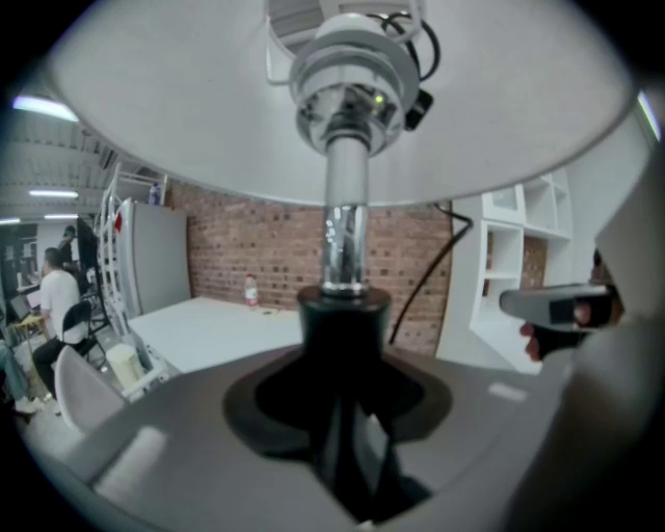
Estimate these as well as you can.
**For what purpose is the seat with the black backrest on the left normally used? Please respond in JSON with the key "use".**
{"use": "sitting"}

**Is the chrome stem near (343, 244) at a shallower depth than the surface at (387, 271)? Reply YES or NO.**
YES

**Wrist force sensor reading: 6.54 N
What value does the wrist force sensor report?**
6.54 N

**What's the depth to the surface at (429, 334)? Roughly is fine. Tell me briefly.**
The distance between the lens and the surface at (429, 334) is 912 millimetres.

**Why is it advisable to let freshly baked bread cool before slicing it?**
Cooling allows the crumb to set, so the bread slices cleanly rather than becoming gummy.

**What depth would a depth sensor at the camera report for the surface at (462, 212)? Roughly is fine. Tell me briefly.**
The surface at (462, 212) appears at a camera distance of 665 millimetres.

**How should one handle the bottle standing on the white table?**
Grasp it gently around the middle and keep it upright, so that it is neither crushed nor spilled.

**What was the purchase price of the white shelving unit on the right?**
The price of the shelving unit cannot be determined from the photo.

